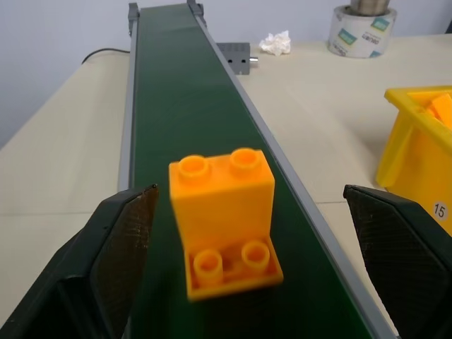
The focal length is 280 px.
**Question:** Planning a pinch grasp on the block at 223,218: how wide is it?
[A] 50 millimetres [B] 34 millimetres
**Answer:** B

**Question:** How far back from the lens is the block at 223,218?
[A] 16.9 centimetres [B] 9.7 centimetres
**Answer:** B

